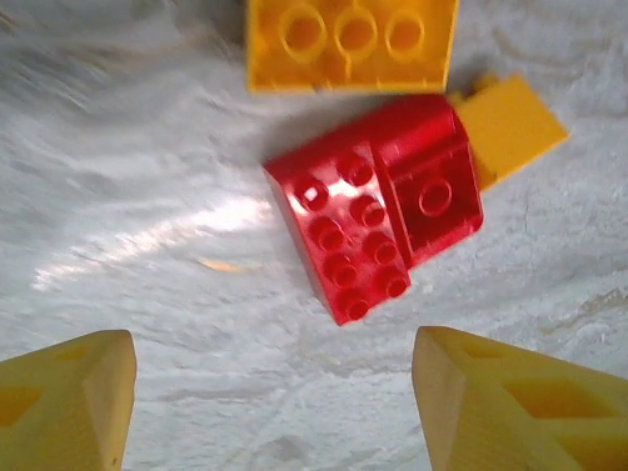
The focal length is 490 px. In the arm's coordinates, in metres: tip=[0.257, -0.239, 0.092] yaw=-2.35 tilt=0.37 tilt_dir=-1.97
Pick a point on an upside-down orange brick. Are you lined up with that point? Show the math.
Upside-down orange brick: at (353, 31)
Going straight down, the gripper lands at: (192, 210)
Error right in the picture ≈ 0.045 m
Error up in the picture ≈ 0.057 m
Picture right, in the arm's axes = (cos(yaw), sin(yaw)) = (cos(-2.35), sin(-2.35)) = (-0.703, -0.711)
Picture up, in the arm's axes = (-sin(yaw), cos(yaw)) = (0.711, -0.703)
Move = error right × picture right + error up × picture up = 0.045 × (-0.703, -0.711) + 0.057 × (0.711, -0.703) = (0.009, -0.072) m
Goal = tip + move = (0.257, -0.239) + (0.009, -0.072) = (0.266, -0.311) m
Distance to move = √(0.009² + (-0.072)²) = 0.073 m
Lined up (within 0.02 m)? 0.073 ≥ 0.02, so no
